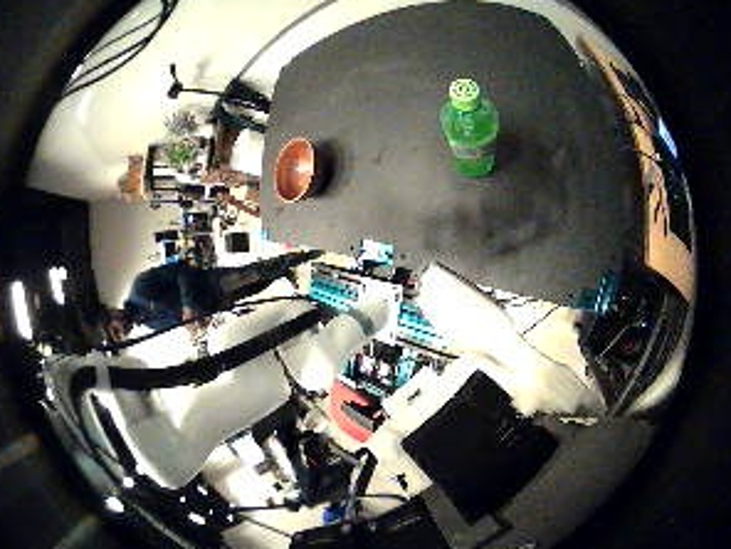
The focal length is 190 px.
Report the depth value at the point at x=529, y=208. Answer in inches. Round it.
Its depth is about 11 inches.
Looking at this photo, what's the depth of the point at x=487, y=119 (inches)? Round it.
6 inches or so.
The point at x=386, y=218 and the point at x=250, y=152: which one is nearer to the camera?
The point at x=386, y=218 is closer.
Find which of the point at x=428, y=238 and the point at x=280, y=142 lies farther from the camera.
That's the point at x=280, y=142.
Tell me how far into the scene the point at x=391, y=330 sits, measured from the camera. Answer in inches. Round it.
Somewhere near 23 inches.
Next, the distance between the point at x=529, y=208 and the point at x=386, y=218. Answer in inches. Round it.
About 12 inches, straight-line.
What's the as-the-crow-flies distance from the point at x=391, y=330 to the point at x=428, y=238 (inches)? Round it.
Looks like 12 inches.
